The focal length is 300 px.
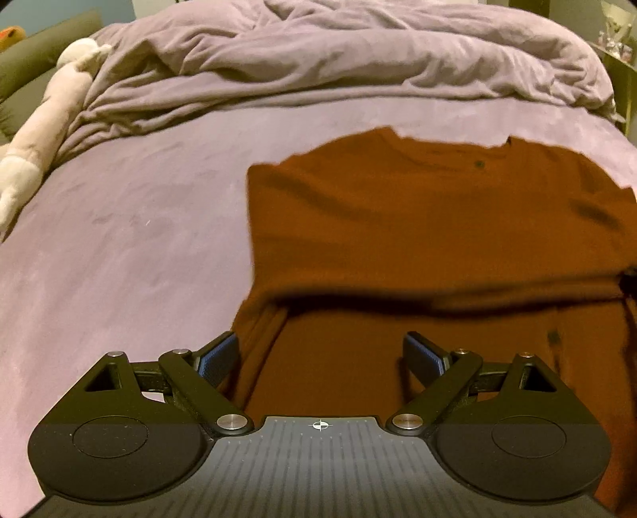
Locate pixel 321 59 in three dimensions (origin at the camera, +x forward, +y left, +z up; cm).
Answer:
(42.2, -0.3, 34.8)

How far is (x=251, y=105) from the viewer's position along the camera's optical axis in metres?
0.47

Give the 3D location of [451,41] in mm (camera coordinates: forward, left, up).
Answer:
(405, -250, 421)

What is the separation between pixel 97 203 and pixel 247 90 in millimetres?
318

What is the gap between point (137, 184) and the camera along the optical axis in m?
0.35

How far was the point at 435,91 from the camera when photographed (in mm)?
429

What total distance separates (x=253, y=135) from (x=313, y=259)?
0.28 m

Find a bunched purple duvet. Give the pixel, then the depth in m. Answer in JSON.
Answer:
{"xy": [338, 60], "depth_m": 0.425}

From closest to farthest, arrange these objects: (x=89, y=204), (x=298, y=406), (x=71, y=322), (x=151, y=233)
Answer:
(x=298, y=406)
(x=71, y=322)
(x=151, y=233)
(x=89, y=204)

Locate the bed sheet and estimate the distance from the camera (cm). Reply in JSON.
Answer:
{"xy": [119, 238], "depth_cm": 28.0}

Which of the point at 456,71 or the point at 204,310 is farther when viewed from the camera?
the point at 456,71

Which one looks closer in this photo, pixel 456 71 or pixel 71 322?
pixel 71 322

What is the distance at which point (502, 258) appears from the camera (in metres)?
0.18

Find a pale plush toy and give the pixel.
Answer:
[44, 130]

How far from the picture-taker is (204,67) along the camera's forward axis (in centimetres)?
46.5

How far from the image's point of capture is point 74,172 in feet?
1.45

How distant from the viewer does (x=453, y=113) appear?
0.39 metres

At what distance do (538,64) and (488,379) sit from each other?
731 mm

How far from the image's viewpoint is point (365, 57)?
41.8cm

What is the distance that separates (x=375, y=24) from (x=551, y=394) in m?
0.71
